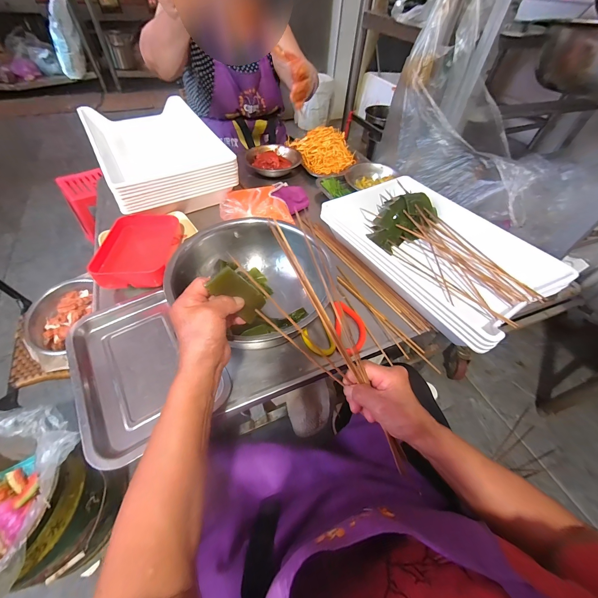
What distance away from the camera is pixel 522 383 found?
100.9 cm

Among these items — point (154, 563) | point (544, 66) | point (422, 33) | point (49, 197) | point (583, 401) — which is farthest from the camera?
point (49, 197)

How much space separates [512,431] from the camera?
89.5 cm

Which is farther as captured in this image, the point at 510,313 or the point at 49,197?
the point at 49,197

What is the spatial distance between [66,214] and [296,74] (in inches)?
60.09

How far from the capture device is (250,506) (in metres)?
0.420

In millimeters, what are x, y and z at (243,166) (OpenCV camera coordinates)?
(-163, -387, 798)

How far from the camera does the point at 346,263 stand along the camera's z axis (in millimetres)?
576

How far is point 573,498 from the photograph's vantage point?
2.559 feet

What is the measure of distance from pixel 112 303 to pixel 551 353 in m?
1.478

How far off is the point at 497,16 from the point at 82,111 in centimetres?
98.2

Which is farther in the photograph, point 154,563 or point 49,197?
point 49,197

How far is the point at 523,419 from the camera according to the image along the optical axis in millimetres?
918

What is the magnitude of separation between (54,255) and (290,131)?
1.836 m

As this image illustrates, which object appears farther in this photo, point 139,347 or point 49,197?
point 49,197

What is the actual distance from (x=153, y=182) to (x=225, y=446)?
529mm

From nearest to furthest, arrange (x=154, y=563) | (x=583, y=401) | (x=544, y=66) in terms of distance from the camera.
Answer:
1. (x=154, y=563)
2. (x=544, y=66)
3. (x=583, y=401)

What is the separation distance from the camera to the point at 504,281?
1.630 ft

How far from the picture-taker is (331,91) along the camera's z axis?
208.9 centimetres

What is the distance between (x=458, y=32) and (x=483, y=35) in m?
0.060

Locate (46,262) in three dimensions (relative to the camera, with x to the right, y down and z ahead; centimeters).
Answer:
(-121.7, -17.4, 131.9)

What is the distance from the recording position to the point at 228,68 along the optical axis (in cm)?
88.3

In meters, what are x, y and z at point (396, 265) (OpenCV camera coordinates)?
(0.198, -0.068, 0.557)
